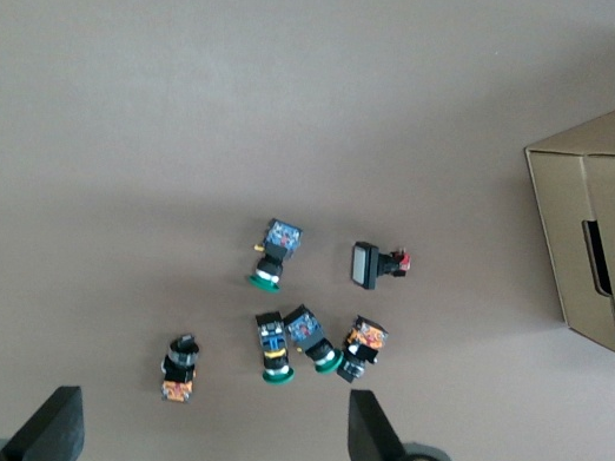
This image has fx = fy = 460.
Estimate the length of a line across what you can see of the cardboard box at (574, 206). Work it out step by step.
Actual size ≈ 24.8 cm
Edges: (574, 127), (574, 330)
Apparent size = 330 − 127 = 203 px
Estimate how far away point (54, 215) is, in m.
0.506
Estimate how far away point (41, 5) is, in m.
0.461
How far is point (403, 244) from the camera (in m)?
0.545
